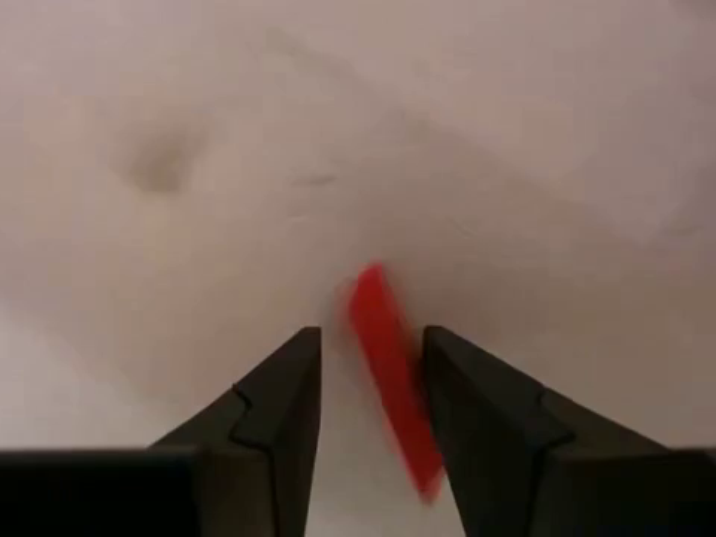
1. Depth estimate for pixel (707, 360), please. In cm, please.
Roughly 10.8 cm from the viewpoint.
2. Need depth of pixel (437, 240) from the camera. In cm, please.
Approximately 10.8 cm.
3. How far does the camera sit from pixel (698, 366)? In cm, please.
It's 10.8 cm away.
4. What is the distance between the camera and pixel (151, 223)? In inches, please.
About 4.4 in.
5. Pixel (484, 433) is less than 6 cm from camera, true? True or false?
false
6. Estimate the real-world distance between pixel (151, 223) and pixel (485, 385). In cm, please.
Approximately 8.2 cm.
